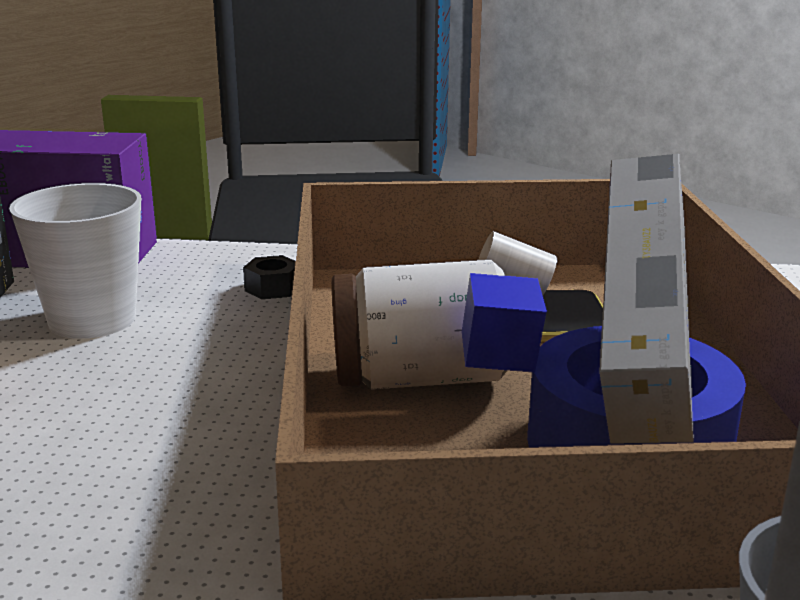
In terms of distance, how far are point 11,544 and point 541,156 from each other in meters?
3.35

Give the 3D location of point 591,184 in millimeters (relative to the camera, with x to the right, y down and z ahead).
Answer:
(153, -93, 784)

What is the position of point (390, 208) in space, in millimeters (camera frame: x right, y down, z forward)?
(-8, -73, 781)

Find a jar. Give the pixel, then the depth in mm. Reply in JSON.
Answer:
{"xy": [405, 325], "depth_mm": 572}

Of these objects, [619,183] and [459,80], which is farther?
[459,80]

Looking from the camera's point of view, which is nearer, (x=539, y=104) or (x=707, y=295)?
(x=707, y=295)

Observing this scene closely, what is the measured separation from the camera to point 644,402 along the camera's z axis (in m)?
0.46

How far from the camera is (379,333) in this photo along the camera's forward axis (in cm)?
57.1

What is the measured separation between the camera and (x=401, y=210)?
0.78 meters

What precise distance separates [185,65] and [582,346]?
353.0cm

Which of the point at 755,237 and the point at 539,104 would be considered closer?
the point at 755,237

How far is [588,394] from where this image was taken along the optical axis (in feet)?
1.68

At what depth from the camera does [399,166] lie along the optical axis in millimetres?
3680

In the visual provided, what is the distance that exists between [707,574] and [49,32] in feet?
11.02

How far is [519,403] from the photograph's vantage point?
0.60 m

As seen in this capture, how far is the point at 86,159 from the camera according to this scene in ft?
2.51

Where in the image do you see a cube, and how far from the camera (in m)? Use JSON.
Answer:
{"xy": [503, 322], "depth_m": 0.520}

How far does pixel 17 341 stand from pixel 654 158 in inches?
17.48

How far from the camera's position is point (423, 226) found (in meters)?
0.79
